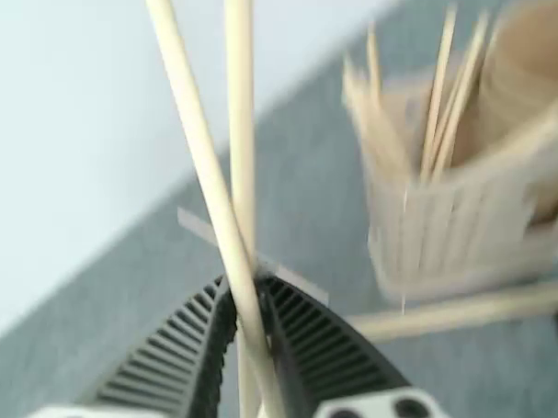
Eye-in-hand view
How far away does the point at (130, 384) sit from the point where this was shot?
(A) 83 mm
(B) 17 mm
(C) 29 mm
(D) 49 mm
-> A
Which sits further from the lens, the point at (22, 345) or the point at (96, 415)?
(A) the point at (96, 415)
(B) the point at (22, 345)
-> B
Please compute the straight-line distance between the point at (159, 283) and the point at (54, 182).
(A) 224 mm
(B) 95 mm
(C) 146 mm
(D) 62 mm
-> C
Guess how far the point at (253, 312) is from the lens.
(A) 70 mm
(B) 119 mm
-> B
Where along the depth axis is the point at (159, 382), counting from the camera?
(A) 83 mm
(B) 24 mm
(C) 13 mm
(D) 44 mm
-> A
